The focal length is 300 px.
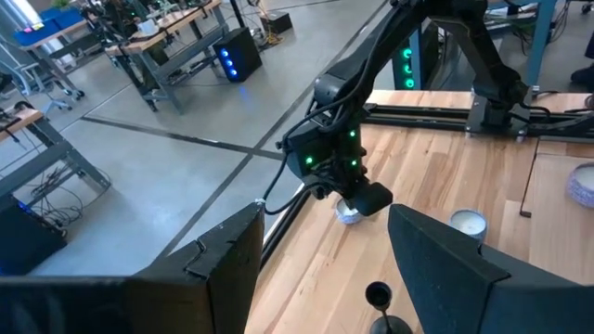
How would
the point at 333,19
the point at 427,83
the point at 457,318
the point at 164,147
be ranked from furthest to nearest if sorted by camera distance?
the point at 333,19, the point at 164,147, the point at 427,83, the point at 457,318

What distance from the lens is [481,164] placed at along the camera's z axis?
680 millimetres

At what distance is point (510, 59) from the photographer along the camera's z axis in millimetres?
2257

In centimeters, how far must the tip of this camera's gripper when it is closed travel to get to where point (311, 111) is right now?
39.1

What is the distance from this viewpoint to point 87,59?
221.35 inches

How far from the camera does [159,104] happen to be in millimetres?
4017

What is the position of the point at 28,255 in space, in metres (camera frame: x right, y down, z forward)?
(-2.061, 0.655, 2.264)

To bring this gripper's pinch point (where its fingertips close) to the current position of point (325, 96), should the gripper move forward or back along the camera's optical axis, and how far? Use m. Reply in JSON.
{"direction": "forward", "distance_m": 0.344}

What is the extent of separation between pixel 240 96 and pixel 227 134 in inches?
29.86

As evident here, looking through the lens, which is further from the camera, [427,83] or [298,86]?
[298,86]

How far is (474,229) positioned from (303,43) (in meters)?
4.052

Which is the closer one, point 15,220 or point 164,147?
point 15,220

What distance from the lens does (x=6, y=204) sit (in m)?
2.114

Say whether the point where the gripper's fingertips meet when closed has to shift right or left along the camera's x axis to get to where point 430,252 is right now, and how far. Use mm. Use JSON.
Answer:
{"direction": "right", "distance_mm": 24}

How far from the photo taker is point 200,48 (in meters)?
3.516

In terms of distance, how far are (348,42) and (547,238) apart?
3.744m

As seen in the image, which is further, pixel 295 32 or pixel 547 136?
pixel 295 32

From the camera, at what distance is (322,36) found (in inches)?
161.13

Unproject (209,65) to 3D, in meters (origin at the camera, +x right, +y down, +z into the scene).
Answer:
(-1.267, -1.477, 4.237)

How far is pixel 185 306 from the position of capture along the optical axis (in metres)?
0.050

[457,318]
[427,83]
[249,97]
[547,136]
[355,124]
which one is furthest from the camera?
[249,97]

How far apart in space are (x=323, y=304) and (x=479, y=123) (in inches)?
22.58

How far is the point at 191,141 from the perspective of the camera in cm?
306.1

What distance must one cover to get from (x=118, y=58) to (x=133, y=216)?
2.031m

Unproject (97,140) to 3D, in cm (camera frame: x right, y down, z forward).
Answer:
(-255.8, -37.1, 379.0)

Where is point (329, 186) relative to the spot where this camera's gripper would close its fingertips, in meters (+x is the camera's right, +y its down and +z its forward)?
(0.042, 0.010, 0.399)

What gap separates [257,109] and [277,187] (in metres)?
1.273
